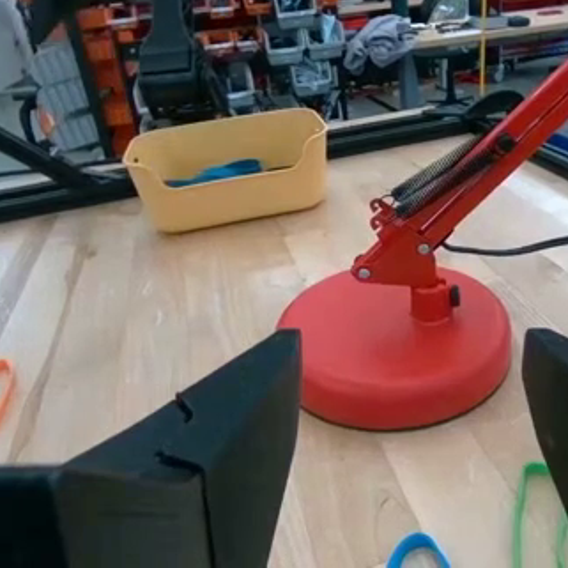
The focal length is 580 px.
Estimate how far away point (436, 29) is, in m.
2.496
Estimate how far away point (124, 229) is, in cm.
61.2
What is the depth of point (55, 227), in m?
0.636
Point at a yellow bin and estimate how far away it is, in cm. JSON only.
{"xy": [278, 137], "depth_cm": 67.5}
